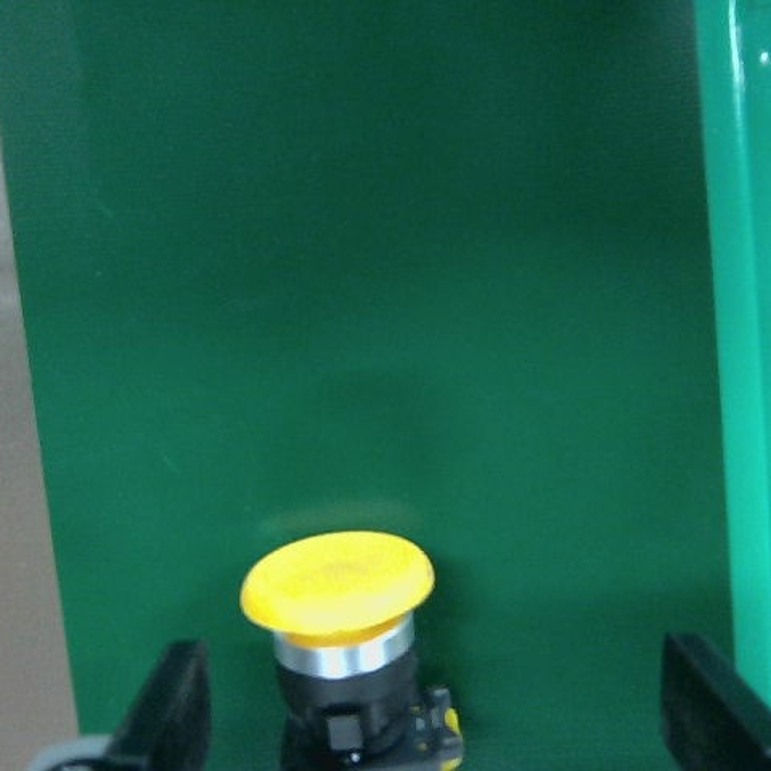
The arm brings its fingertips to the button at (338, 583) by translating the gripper 0.8 inches left, 0.8 inches up and 0.5 inches back.
